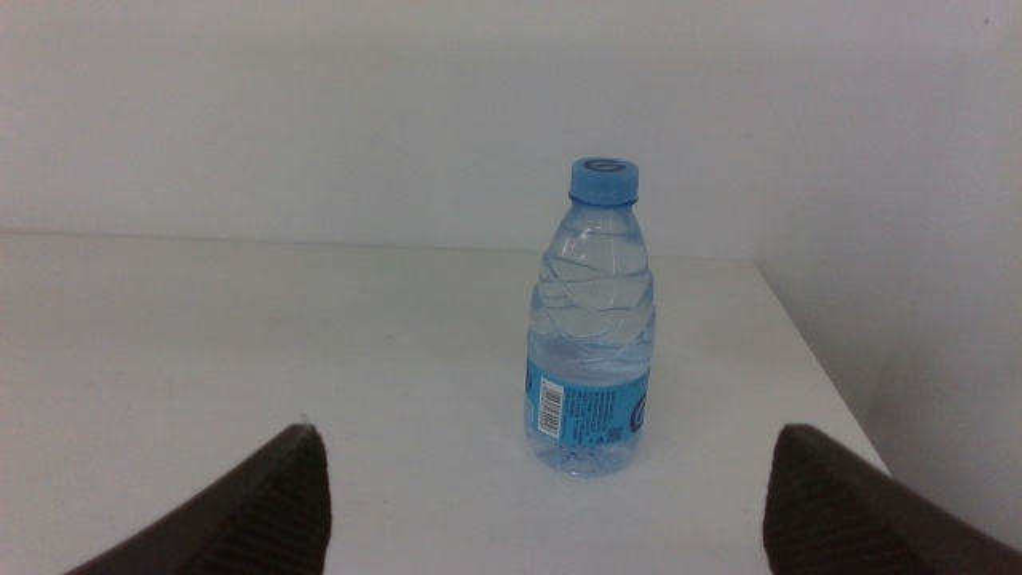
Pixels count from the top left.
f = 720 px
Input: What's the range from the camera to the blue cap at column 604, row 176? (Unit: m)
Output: 0.33 metres from the camera.
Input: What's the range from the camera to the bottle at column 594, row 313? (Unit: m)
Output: 0.35 metres from the camera.
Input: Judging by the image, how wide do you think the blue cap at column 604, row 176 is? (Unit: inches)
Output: That'd be about 1 inch.
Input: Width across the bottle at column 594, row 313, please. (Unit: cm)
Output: Maybe 6 centimetres.
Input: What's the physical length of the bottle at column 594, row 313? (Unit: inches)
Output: 6 inches end to end.
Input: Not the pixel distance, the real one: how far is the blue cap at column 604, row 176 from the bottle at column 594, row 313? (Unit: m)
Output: Around 0.07 metres.
